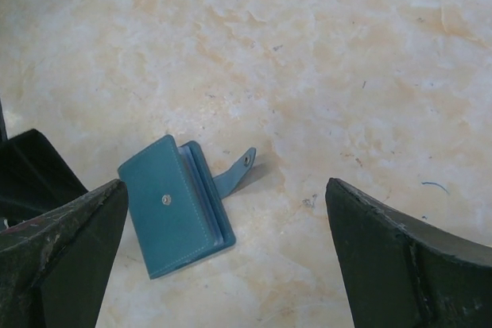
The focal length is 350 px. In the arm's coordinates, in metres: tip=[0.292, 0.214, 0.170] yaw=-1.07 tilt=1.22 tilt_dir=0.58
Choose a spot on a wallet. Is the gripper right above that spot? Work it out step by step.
Wallet: pixel (175, 193)
Spot straight below the gripper: (266, 224)
Offset right in the picture ≈ -0.070 m
Offset up in the picture ≈ 0.022 m
Picture right, in the arm's axes = (cos(yaw), sin(yaw)) = (cos(-1.07), sin(-1.07)) = (0.480, -0.877)
Picture up, in the arm's axes = (-sin(yaw), cos(yaw)) = (0.877, 0.480)
Move = offset right × picture right + offset up × picture up = -0.070 × (0.480, -0.877) + 0.022 × (0.877, 0.480) = (-0.014, 0.072) m
Goal = tip + move = (0.292, 0.214) + (-0.014, 0.072) = (0.278, 0.286) m
Distance to move = √((-0.014)² + 0.072²) = 0.073 m
Lined up (within 0.02 m)? 0.073 ≥ 0.02, so no
